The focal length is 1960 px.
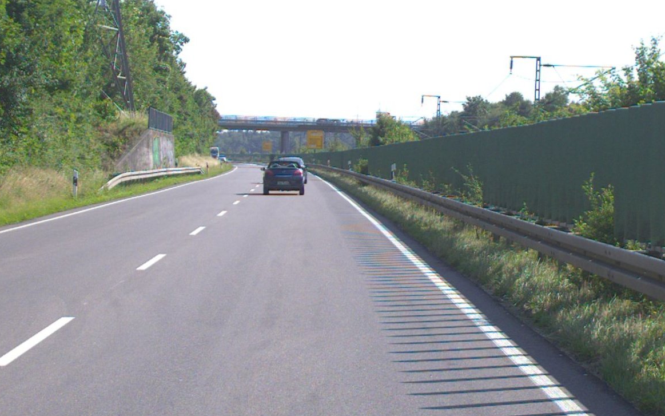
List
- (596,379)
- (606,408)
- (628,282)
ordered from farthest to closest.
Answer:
(628,282) → (596,379) → (606,408)

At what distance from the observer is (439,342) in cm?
1620

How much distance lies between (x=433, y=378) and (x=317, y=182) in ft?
206

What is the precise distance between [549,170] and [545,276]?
9.76 ft

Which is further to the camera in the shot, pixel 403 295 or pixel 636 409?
pixel 403 295

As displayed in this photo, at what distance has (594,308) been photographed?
18212 mm

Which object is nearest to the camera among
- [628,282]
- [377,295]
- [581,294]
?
[628,282]

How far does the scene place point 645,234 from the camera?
57.7 feet

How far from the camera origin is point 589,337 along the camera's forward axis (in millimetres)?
15952

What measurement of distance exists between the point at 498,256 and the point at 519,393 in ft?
49.3

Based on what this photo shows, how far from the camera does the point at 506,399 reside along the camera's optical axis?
12.4 metres

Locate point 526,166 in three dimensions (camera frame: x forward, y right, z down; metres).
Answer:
(28.34, 2.81, -0.59)

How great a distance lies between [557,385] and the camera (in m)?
13.6

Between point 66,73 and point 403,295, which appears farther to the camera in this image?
point 66,73

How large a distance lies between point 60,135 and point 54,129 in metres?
6.83

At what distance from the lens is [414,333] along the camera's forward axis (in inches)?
671

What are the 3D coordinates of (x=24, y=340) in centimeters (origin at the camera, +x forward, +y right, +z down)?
(1615, -253, 108)

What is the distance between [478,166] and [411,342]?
2132 cm

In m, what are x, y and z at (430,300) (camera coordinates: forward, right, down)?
(20.68, 1.03, 0.97)

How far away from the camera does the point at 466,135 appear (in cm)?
4042

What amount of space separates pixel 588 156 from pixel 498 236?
29.7ft

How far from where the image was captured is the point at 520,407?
12.1 m

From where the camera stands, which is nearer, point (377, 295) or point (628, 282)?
point (628, 282)
